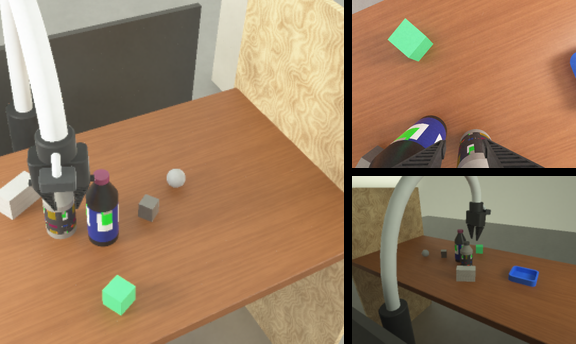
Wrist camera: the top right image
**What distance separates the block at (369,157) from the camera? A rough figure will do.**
approximately 23 cm

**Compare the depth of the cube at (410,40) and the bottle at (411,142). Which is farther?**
the cube

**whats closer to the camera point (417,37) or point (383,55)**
point (417,37)

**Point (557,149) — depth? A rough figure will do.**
approximately 25 cm

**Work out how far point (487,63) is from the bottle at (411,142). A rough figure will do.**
approximately 18 cm

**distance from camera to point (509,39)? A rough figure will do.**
approximately 25 cm

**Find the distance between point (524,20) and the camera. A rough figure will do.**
approximately 25 cm

